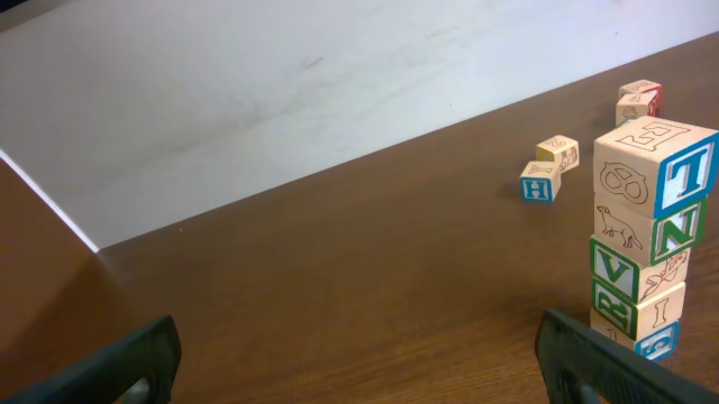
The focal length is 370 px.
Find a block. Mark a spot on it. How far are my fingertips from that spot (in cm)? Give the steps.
Where the fingertips would meet: at (356, 332), depth ≈ 9.5 cm
Block: at (655, 162), depth ≈ 14.2 cm
Ahead = object depth - fingertip depth = 14.2 - 9.5 = 4.7 cm
Right of the fingertips ≈ 11.7 cm
Down from the fingertips ≈ -5.0 cm
Total distance = sqrt(ahead^2 + right^2 + down^2) = sqrt(4.7^2 + 11.7^2 + (-5.0)^2) = 13.6 cm
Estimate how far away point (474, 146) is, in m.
0.52
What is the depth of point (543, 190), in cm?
36.6
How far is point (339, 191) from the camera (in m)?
0.56
